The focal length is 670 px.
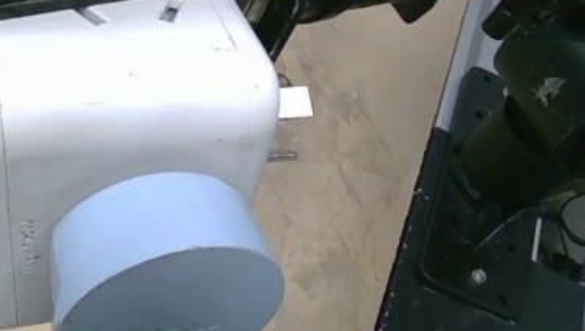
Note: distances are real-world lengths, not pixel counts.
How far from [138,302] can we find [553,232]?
1.365 ft

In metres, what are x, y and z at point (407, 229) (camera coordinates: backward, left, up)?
(-0.437, -0.072, -0.042)

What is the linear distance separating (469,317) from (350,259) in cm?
7.9

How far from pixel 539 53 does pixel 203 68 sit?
315 millimetres

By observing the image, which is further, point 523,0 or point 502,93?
point 502,93

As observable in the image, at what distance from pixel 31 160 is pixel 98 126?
0.011m

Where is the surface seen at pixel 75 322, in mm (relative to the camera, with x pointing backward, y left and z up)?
(-95, 33, -24)

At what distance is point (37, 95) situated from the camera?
9.3 cm

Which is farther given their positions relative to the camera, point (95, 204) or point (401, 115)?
point (401, 115)

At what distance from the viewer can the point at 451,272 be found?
0.419 meters

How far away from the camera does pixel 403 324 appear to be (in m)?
0.396

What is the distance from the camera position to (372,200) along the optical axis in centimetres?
44.5

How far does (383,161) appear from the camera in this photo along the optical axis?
0.468 meters

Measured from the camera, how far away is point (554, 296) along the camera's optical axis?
0.441 metres

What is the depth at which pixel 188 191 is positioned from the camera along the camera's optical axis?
10.2 cm

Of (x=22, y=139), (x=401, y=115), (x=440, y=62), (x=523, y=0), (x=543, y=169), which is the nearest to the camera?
(x=22, y=139)

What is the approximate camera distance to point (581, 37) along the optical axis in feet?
0.767

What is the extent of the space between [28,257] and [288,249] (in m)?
0.302

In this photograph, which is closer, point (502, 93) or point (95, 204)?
point (95, 204)

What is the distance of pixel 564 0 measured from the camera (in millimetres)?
219

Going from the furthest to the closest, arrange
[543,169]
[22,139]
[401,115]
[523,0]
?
[401,115] > [543,169] > [523,0] > [22,139]

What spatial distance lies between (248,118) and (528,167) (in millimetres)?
346

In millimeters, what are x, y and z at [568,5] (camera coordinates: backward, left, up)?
(-220, -82, 48)
